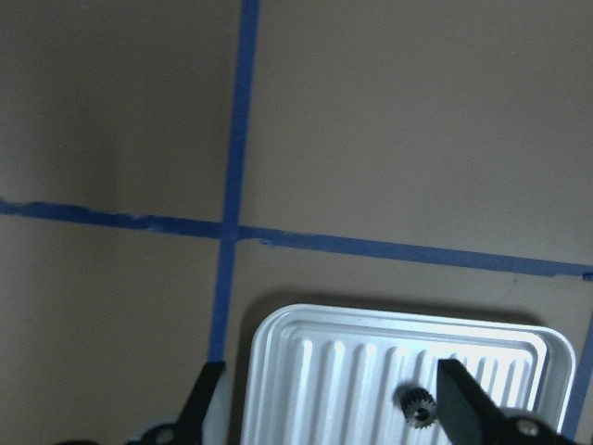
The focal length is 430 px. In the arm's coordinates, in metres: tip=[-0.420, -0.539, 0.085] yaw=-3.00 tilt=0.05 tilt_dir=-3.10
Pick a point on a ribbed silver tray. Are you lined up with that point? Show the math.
Ribbed silver tray: at (328, 366)
Spot straight below the gripper: (310, 298)
Gap right in the image ≈ 0.010 m
Gap up in the image ≈ -0.044 m
Image right, in the arm's axes = (cos(yaw), sin(yaw)) = (cos(-3.00), sin(-3.00)) = (-0.990, -0.141)
Image up, in the arm's axes = (-sin(yaw), cos(yaw)) = (0.141, -0.990)
Move = gap right × image right + gap up × image up = 0.010 × (-0.990, -0.141) + (-0.044) × (0.141, -0.990) = (-0.016, 0.042) m
New position = tip + move = (-0.420, -0.539) + (-0.016, 0.042) = (-0.436, -0.497) m
Distance to move = √((-0.016)² + 0.042²) = 0.045 m
Lined up (within 0.02 m)? 0.045 ≥ 0.02, so no
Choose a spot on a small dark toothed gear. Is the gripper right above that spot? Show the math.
Small dark toothed gear: at (419, 407)
Spot straight below the gripper: (310, 298)
Gap right in the image ≈ 0.065 m
Gap up in the image ≈ -0.070 m
Image right, in the arm's axes = (cos(yaw), sin(yaw)) = (cos(-3.00), sin(-3.00)) = (-0.990, -0.141)
Image up, in the arm's axes = (-sin(yaw), cos(yaw)) = (0.141, -0.990)
Move = gap right × image right + gap up × image up = 0.065 × (-0.990, -0.141) + (-0.070) × (0.141, -0.990) = (-0.074, 0.060) m
New position = tip + move = (-0.420, -0.539) + (-0.074, 0.060) = (-0.494, -0.479) m
Distance to move = √((-0.074)² + 0.060²) = 0.095 m
Lined up (within 0.02 m)? 0.095 ≥ 0.02, so no
